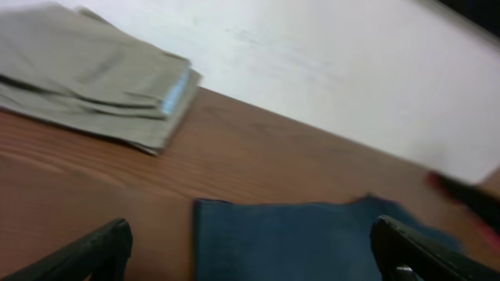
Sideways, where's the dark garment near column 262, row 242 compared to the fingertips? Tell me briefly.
Estimate: 0.5 in right.

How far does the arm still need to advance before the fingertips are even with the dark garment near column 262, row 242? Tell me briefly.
Around 5.8 in forward.

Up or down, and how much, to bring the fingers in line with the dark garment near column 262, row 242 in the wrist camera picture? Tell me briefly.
It's 6.6 in down.

